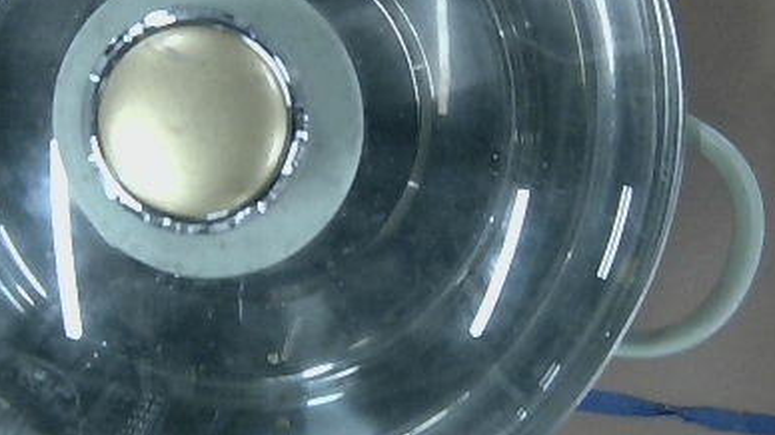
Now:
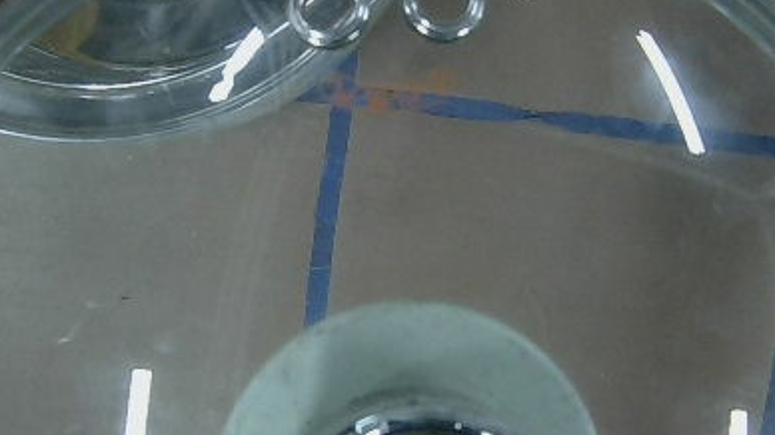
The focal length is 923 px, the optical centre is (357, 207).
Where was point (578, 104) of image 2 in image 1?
[719, 400]
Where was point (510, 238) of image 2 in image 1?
out of view
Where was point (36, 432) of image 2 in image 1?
out of view
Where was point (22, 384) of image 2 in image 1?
out of view
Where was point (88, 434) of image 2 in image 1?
out of view
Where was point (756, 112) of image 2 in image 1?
out of view
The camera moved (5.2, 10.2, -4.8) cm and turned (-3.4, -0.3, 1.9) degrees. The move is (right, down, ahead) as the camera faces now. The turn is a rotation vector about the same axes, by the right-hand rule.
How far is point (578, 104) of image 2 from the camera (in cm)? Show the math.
Same point in image 1: (719, 400)
Lens distortion: small
With the camera's turn undone = (719, 400) rotated by (3.4, 0.3, -1.9) degrees = (726, 332)
Disparity in y = 332 - 104 = 228 px
Pixels from centre = 332 - 207 = 125 px
Depth = (focal length × move down - pixels from centre × move ahead) / disparity = (923 × 10.2 - 125 × (-4.8)) / 228 = (9414.6 - (-600)) / 228 = 10014.6 / 228 = 43.9 cm
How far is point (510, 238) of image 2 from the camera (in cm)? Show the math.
Same point in image 1: out of view, so can't triangulate
Estimated depth ≈ 44.8 cm
